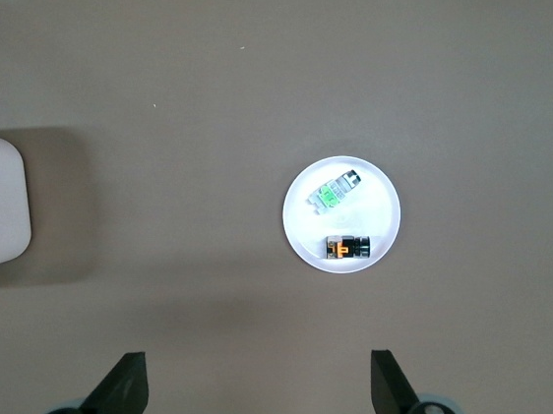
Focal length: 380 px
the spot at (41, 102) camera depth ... 62.2 cm.
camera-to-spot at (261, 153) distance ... 61.4 cm.
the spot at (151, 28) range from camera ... 61.2 cm.
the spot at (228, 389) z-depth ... 63.0 cm.
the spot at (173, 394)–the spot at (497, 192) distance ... 63.1 cm.
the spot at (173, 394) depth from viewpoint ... 63.3 cm.
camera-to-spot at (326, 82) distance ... 60.6 cm.
